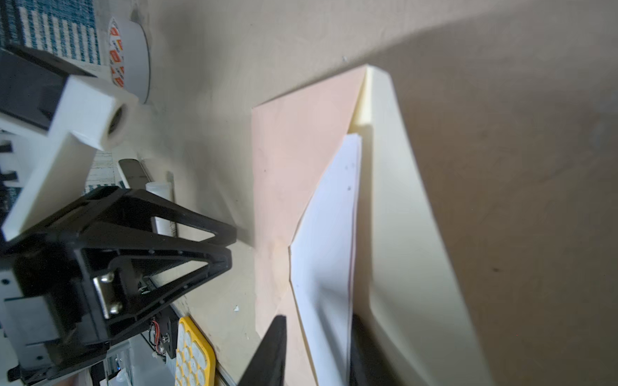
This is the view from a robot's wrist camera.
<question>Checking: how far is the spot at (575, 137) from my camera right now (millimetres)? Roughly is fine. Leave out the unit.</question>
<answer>63</answer>
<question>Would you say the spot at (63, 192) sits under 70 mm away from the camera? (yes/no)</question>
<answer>No</answer>
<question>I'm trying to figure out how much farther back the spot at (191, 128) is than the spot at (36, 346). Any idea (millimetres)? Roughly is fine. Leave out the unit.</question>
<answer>106</answer>
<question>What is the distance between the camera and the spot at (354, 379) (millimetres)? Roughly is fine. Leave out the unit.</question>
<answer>80</answer>
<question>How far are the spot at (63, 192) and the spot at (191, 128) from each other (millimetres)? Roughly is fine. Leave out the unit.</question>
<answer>108</answer>
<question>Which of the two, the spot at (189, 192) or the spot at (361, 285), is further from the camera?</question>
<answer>spot at (189, 192)</answer>
